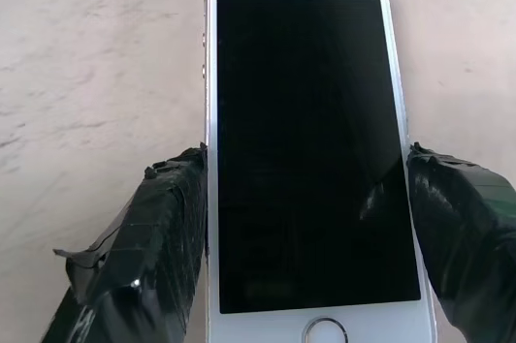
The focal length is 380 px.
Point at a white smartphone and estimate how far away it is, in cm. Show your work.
Pixel: (307, 145)
Edge pixels: (205, 135), (406, 133)
Span in pixels = sqrt((406 - 205)**2 + (135 - 133)**2) = 201 px
Actual span ~ 5.5 cm
Distance from the camera = focal length * actual span / span in pixels = 380 * 5.5 / 201 = 10.4 cm
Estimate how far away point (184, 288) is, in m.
0.072
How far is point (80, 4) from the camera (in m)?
0.122
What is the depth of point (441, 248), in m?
0.079
